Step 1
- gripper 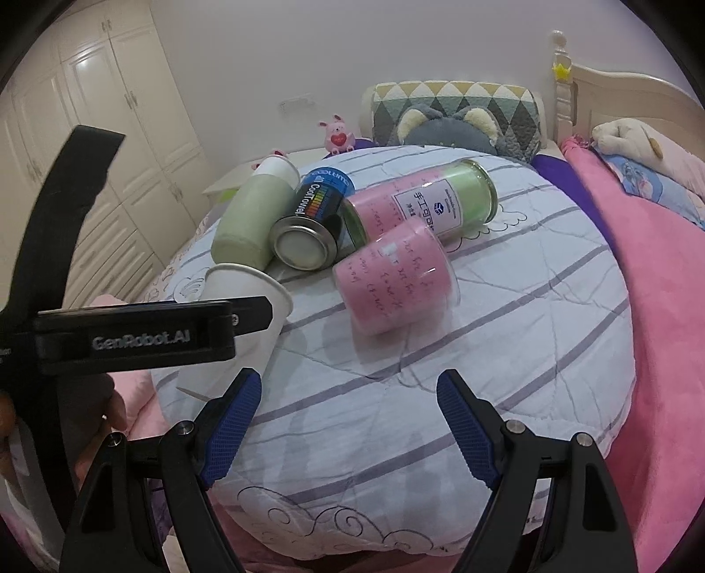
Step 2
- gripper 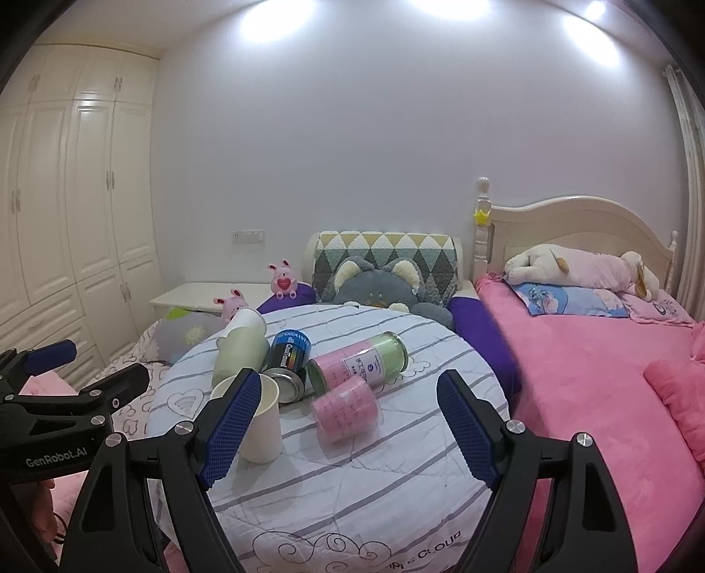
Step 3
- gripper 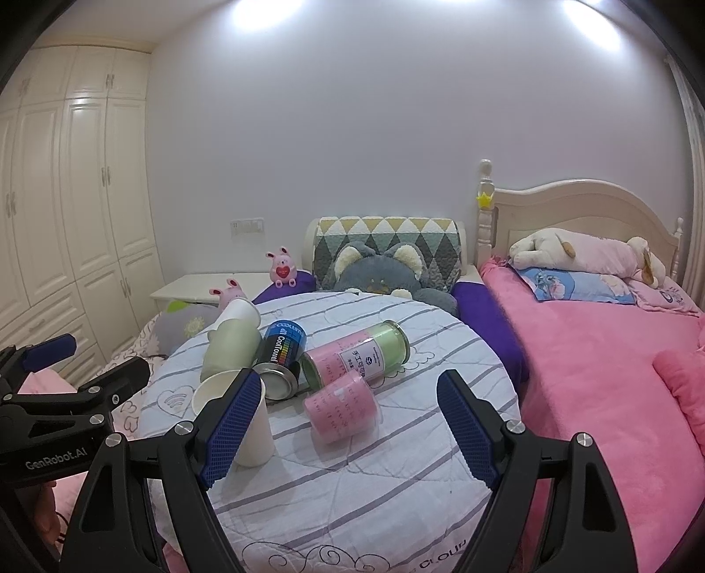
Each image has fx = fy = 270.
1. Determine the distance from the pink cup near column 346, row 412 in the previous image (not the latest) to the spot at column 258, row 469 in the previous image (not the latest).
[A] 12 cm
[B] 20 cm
A
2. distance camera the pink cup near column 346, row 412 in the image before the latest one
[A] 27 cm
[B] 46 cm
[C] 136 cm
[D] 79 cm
A
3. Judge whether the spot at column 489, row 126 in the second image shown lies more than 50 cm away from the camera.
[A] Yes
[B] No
A
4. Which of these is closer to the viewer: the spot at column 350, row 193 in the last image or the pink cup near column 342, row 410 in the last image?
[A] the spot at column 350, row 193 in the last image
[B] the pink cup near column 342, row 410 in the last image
B
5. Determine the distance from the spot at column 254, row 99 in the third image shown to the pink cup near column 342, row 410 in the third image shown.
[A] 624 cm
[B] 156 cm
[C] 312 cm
B
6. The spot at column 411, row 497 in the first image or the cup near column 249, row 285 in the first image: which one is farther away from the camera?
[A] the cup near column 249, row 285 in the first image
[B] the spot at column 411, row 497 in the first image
A
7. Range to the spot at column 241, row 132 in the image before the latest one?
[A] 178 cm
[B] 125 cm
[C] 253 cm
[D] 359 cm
B
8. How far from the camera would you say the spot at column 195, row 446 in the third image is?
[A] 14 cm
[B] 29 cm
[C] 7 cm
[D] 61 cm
C
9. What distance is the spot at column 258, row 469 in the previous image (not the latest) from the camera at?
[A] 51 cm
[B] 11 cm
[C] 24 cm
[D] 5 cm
C
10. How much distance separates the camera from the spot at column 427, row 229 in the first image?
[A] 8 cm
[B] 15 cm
B
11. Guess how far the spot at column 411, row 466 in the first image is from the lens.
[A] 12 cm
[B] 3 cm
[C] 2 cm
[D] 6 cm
A
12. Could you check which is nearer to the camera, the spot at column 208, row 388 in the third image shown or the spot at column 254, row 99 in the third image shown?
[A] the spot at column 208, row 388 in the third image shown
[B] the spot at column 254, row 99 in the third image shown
A
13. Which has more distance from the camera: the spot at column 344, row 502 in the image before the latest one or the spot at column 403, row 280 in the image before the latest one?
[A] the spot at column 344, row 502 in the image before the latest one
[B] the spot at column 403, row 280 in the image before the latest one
B
